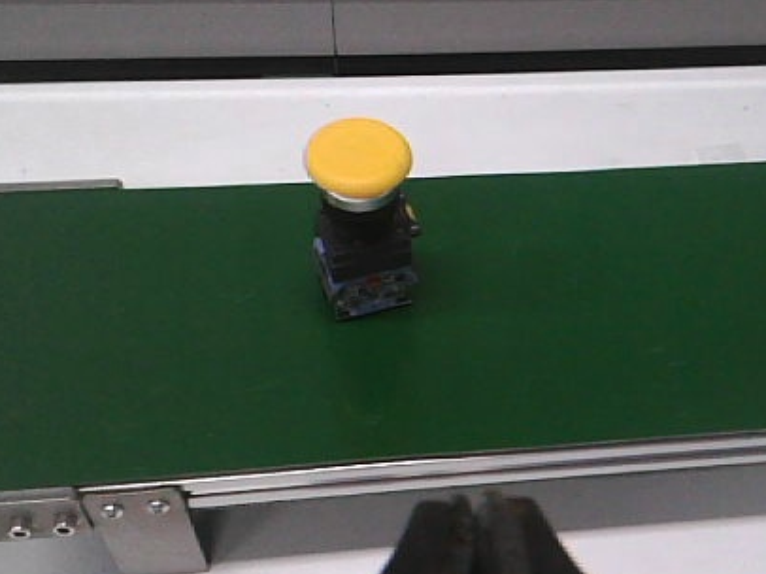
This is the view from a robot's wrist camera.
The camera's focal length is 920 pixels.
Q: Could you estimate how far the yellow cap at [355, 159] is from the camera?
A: Estimated at 13 in.
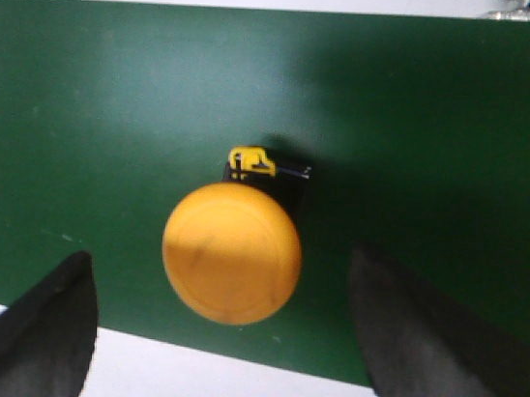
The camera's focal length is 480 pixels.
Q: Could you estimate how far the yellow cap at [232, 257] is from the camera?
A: Estimated at 5 in.
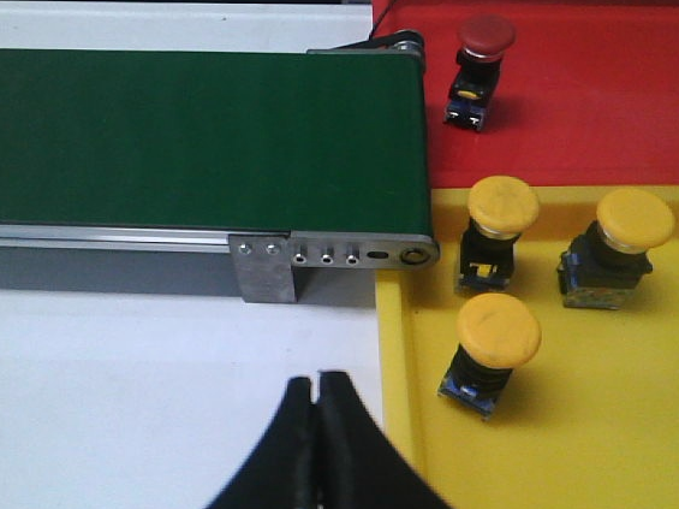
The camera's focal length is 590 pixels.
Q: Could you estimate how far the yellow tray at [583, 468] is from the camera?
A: Estimated at 12 in.
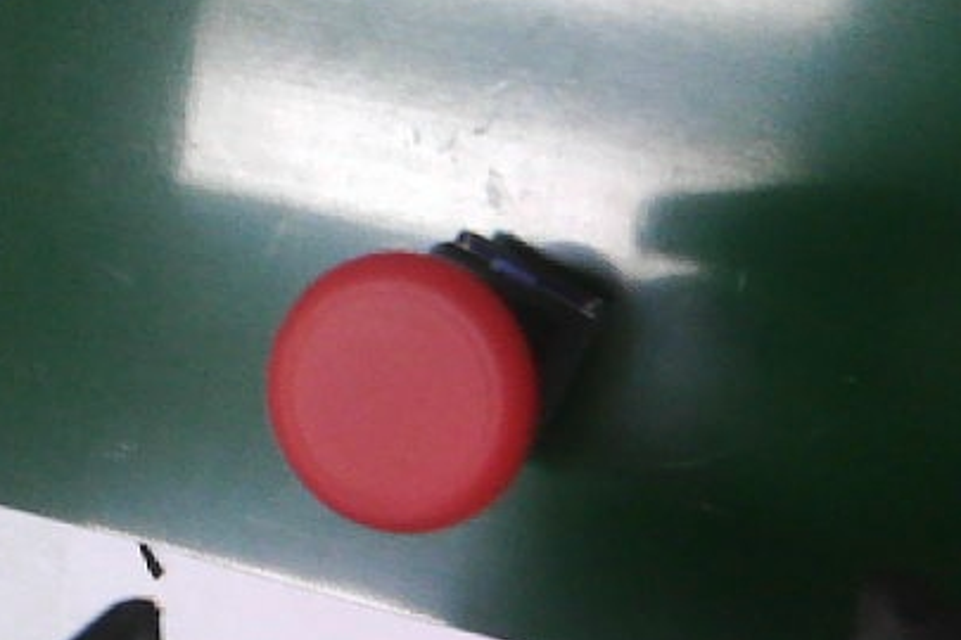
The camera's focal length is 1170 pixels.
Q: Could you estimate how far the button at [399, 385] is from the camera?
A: Estimated at 6 in.
